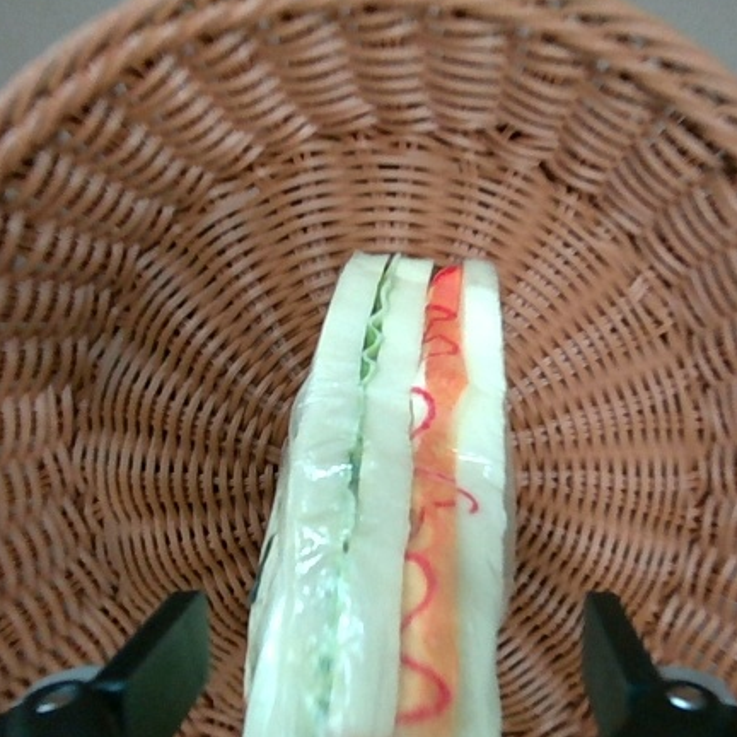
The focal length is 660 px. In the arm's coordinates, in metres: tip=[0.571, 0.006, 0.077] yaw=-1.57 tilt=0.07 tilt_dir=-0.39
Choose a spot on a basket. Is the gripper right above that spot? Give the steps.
Basket: at (103, 316)
Where the gripper would land: (400, 604)
Offset right in the image ≈ -0.101 m
Offset up in the image ≈ 0.073 m
Image right, in the arm's axes = (cos(yaw), sin(yaw)) = (cos(-1.57), sin(-1.57)) = (0.001, -1.000)
Image up, in the arm's axes = (-sin(yaw), cos(yaw)) = (1.000, 0.001)
Move = offset right × image right + offset up × image up = -0.101 × (0.001, -1.000) + 0.073 × (1.000, 0.001) = (0.073, 0.101) m
Goal = tip + move = (0.571, 0.006) + (0.073, 0.101) = (0.644, 0.107) m
Distance to move = √(0.073² + 0.101²) = 0.125 m
Lined up (within 0.02 m)? 0.125 ≥ 0.02, so no
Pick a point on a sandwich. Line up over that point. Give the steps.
Sandwich: at (393, 553)
Where the gripper would land: (400, 604)
Offset right in the image ≈ -0.001 m
Offset up in the image ≈ 0.020 m
Image right, in the arm's axes = (cos(yaw), sin(yaw)) = (cos(-1.57), sin(-1.57)) = (0.001, -1.000)
Image up, in the arm's axes = (-sin(yaw), cos(yaw)) = (1.000, 0.001)
Move = offset right × image right + offset up × image up = -0.001 × (0.001, -1.000) + 0.020 × (1.000, 0.001) = (0.020, 0.001) m
Goal = tip + move = (0.571, 0.006) + (0.020, 0.001) = (0.591, 0.007) m
Distance to move = √(0.020² + 0.001²) = 0.02002 m
Lined up before moving (within 0.02 m)? 0.02002 ≥ 0.02, so no
